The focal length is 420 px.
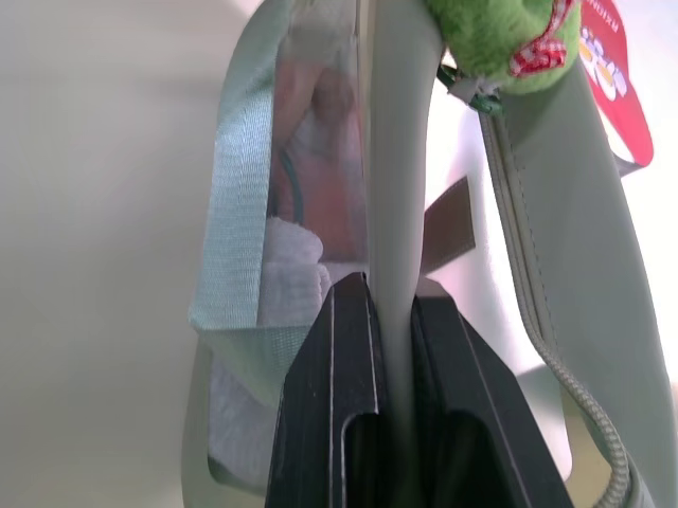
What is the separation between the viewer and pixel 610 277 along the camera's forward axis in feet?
0.327

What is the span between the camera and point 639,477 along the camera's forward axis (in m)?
0.083

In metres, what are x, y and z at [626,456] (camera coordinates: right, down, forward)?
(0.058, 0.040, 0.082)

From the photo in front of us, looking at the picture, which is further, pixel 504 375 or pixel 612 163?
pixel 612 163

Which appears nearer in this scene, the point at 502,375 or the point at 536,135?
the point at 502,375

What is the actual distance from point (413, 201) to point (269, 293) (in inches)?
1.99

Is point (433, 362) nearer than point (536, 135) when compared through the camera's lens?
Yes

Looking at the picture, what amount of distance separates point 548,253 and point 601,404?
36 mm

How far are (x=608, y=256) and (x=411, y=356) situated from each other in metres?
0.064

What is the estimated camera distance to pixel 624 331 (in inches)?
3.79

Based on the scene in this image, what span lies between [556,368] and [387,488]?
0.175 ft

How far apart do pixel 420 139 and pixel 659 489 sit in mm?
87

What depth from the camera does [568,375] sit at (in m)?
0.093

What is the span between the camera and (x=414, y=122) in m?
0.079

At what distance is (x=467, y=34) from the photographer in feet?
0.284

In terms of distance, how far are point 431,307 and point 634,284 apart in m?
0.061

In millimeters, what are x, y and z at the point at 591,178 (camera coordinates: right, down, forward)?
(66, -19, 106)

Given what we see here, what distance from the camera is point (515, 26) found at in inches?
3.48

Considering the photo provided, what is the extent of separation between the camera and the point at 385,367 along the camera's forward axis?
0.069 meters

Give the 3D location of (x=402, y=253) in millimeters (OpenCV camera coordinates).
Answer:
(12, 0, 73)

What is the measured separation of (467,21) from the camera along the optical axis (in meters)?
0.086
